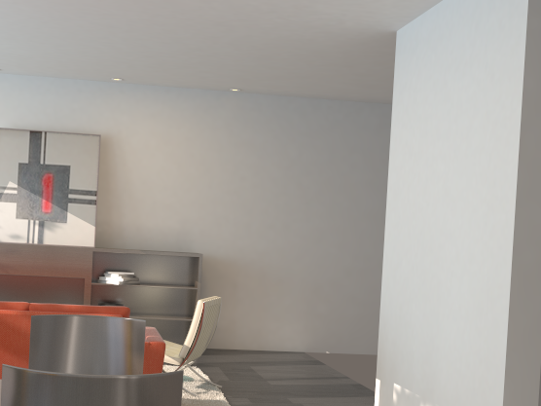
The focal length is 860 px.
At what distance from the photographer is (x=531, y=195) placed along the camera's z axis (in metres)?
5.14

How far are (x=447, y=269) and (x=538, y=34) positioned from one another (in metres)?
1.68

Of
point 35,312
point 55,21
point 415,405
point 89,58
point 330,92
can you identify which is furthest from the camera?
point 330,92

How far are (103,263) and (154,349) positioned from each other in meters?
4.69

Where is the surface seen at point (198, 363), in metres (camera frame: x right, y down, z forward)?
(-0.77, 1.71, 9.10)

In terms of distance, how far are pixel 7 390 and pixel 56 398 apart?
16 cm

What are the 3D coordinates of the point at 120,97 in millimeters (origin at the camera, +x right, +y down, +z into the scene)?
(-1805, -1258, 10355)

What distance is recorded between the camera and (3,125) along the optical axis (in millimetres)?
10066

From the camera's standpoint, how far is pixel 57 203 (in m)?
9.89

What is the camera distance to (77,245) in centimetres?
982

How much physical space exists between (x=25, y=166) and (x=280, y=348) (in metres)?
3.78

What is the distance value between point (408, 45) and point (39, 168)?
15.7ft

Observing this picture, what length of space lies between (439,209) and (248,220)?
4648 mm

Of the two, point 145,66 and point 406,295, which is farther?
point 145,66

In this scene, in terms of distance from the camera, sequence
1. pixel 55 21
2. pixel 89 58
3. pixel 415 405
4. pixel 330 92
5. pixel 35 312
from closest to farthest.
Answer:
1. pixel 35 312
2. pixel 415 405
3. pixel 55 21
4. pixel 89 58
5. pixel 330 92

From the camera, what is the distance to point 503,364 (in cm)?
509

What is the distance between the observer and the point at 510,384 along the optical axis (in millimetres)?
5074

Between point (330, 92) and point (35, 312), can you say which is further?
point (330, 92)

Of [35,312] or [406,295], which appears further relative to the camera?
[406,295]

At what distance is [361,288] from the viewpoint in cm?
1087

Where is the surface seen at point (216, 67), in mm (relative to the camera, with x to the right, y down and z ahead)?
(-575, -1424, 9209)

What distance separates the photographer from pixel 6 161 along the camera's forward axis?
986 cm

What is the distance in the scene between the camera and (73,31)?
7.87m
